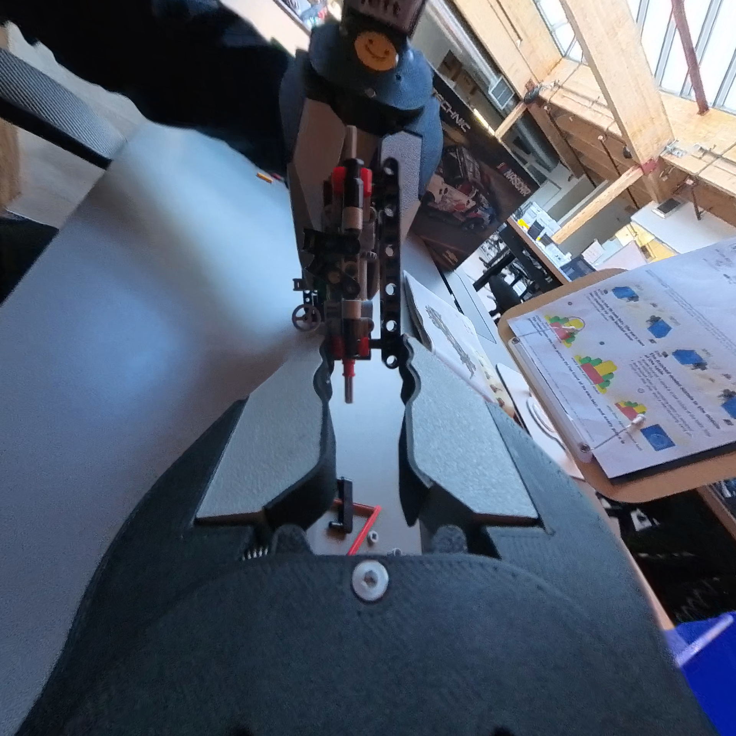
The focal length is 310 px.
* **Distance (the surface at (84,191), the surface at (400,589)):** 162.2 cm
* **the surface at (84,191) depth (from camera):** 111.1 cm
* **spatial distance the surface at (325,218) to the surface at (156,285):** 18.5 cm
* **the surface at (81,410) compared to the surface at (400,589), nearer:** The surface at (400,589)
* **foreground pick, the surface at (7,171) vs the surface at (156,285):** The surface at (156,285)
